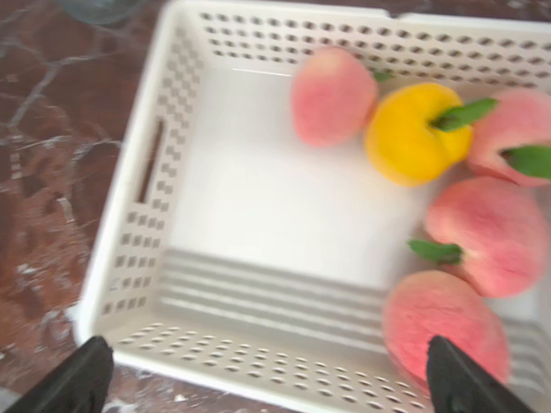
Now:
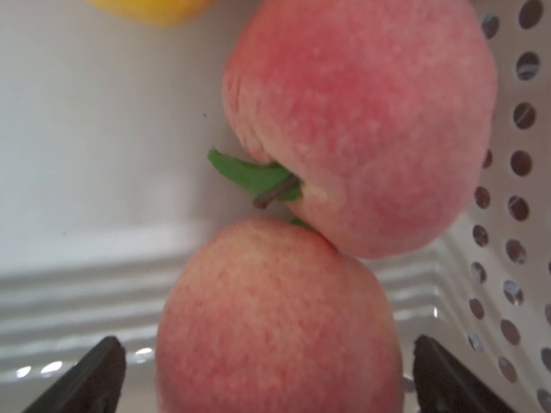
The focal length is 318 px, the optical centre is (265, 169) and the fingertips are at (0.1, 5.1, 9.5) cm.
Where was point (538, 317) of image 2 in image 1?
out of view
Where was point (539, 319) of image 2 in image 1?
out of view
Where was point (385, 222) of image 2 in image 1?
[502, 269]
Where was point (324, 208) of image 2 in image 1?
[474, 260]
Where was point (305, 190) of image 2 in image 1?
[465, 253]
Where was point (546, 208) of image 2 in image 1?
out of view
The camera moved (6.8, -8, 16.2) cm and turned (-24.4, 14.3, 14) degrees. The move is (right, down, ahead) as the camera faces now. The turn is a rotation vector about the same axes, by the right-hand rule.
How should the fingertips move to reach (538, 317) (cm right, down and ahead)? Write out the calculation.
Match in image 1: out of view, so can't triangulate
Estimated depth ≈ 10.9 cm
Right of the camera ≈ 9.4 cm
Down from the camera ≈ 4.7 cm
From the fingertips = (right, down, depth) - fingertips = (9.4, 4.7, 10.9) - (0.1, 5.1, 9.5) = (9.3, -0.4, 1.4) cm
Is that point where the fingertips would close? no
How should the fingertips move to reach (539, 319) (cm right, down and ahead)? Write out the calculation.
Match in image 1: out of view, so can't triangulate
Estimated depth ≈ 10.9 cm
Right of the camera ≈ 9.5 cm
Down from the camera ≈ 4.8 cm
From the fingertips = (right, down, depth) - fingertips = (9.5, 4.8, 10.9) - (0.1, 5.1, 9.5) = (9.4, -0.3, 1.4) cm
Is that point where the fingertips would close? no
